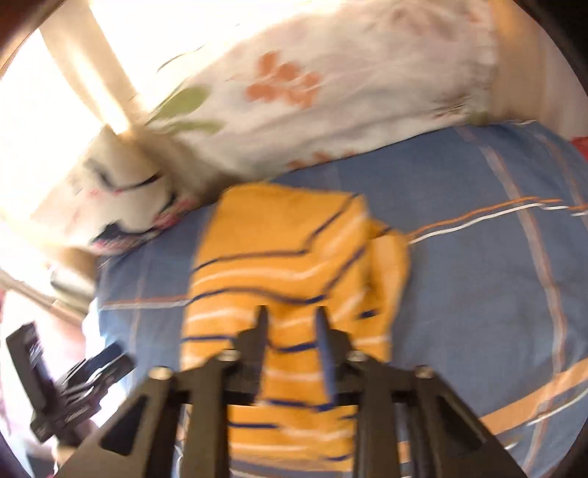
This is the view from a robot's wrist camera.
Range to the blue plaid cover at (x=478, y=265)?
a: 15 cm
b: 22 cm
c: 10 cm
a
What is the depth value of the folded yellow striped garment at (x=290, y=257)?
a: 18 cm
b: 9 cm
a
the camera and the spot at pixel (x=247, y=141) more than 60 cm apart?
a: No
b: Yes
a
